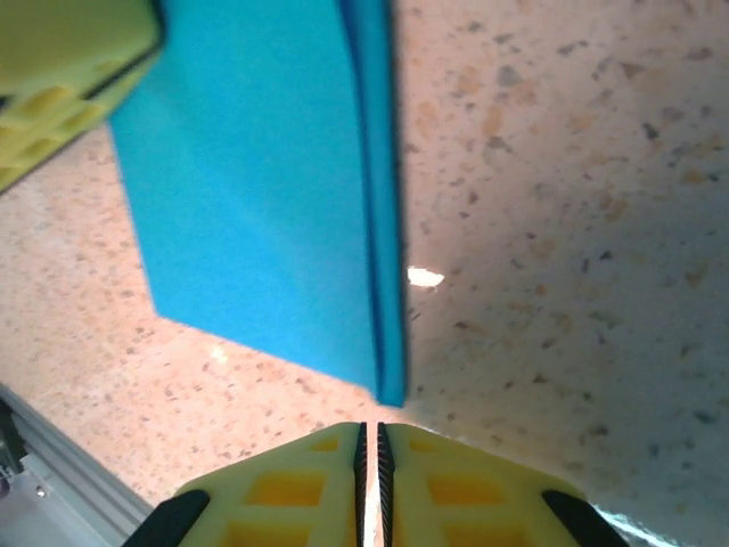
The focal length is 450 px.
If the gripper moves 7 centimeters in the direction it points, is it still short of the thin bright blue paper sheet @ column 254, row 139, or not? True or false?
False.

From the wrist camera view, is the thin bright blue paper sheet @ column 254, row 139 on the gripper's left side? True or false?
True.

